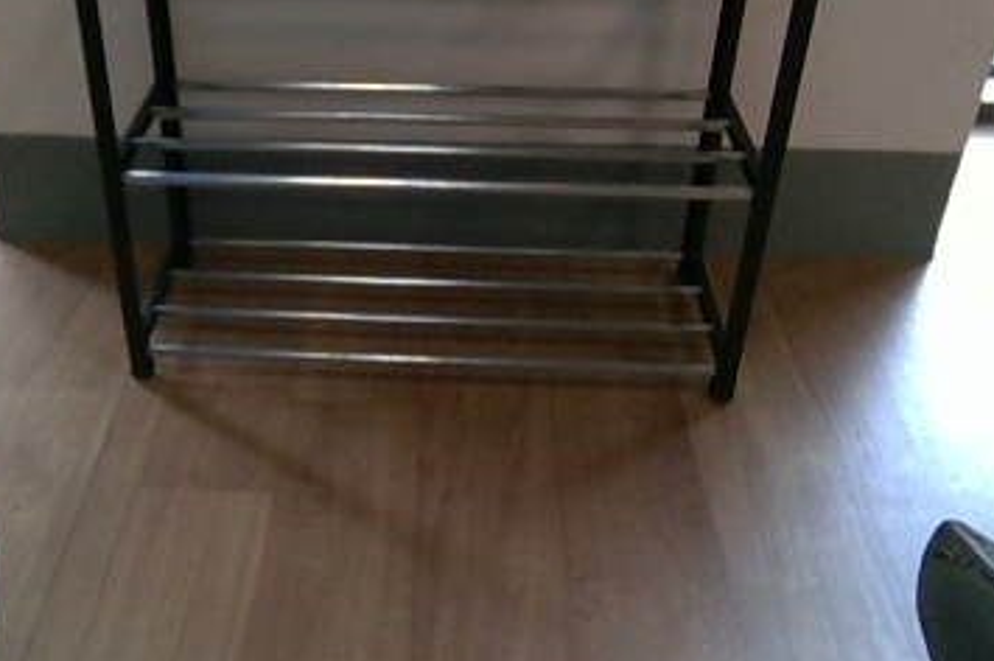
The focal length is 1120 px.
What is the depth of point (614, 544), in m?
0.791
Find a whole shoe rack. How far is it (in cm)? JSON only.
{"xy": [625, 312], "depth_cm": 105.0}
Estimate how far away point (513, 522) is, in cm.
81.4
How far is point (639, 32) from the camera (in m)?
1.016
